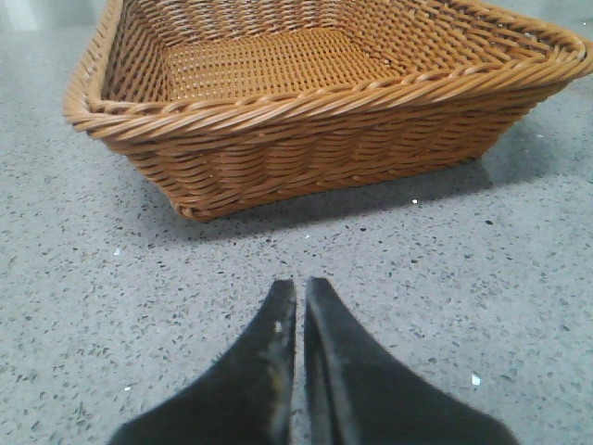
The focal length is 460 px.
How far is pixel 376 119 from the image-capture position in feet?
0.623

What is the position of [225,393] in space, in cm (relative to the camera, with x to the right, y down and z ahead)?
(-1.0, 2.6, 6.3)

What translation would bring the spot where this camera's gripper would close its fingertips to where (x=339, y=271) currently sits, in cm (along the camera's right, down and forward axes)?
(1.8, -0.5, 7.5)

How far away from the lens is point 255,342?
0.081 meters

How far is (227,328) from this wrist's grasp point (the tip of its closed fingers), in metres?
0.059

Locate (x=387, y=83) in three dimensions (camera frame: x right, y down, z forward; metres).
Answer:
(0.036, -0.048, 0.184)

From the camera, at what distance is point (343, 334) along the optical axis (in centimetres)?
8.4

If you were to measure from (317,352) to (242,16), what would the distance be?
41.8 cm

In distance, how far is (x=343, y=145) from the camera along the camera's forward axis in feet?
0.667

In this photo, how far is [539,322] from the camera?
0.166 meters

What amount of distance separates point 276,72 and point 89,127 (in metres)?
0.221

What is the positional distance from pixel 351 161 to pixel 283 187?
0.115 feet

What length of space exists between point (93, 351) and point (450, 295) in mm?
133

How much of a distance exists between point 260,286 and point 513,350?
94mm

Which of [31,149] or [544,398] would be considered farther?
[31,149]

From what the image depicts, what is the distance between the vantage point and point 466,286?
181 millimetres

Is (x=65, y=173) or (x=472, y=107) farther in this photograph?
(x=65, y=173)

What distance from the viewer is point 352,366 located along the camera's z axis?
72mm

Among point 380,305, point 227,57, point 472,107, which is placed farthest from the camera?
point 227,57

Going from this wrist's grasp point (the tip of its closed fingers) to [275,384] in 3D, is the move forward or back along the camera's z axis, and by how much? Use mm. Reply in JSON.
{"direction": "back", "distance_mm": 50}

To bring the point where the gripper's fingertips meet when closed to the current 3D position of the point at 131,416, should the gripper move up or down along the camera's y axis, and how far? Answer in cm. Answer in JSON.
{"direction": "down", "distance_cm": 3.2}

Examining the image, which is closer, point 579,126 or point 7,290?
point 7,290

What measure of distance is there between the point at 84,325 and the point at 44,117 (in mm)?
224

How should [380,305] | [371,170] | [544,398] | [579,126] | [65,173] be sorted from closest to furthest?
[544,398] → [380,305] → [371,170] → [65,173] → [579,126]

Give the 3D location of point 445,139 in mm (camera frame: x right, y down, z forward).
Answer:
(72, -31, 224)

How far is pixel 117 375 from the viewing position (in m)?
0.154

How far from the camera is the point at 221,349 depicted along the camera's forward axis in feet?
0.528
